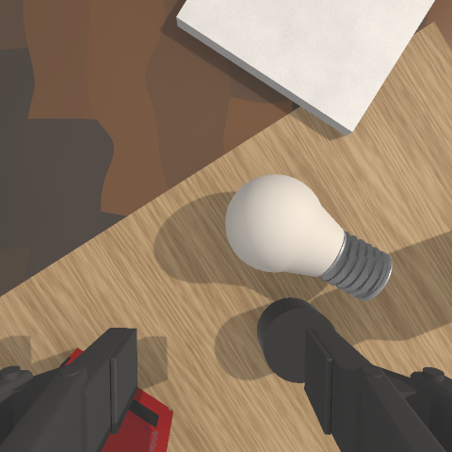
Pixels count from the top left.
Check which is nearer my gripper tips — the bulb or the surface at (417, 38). the bulb
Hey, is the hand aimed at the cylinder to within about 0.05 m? yes
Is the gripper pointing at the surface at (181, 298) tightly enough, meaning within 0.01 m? no
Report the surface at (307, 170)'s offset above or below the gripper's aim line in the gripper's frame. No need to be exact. up by 0.07 m
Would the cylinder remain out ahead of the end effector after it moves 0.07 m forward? no
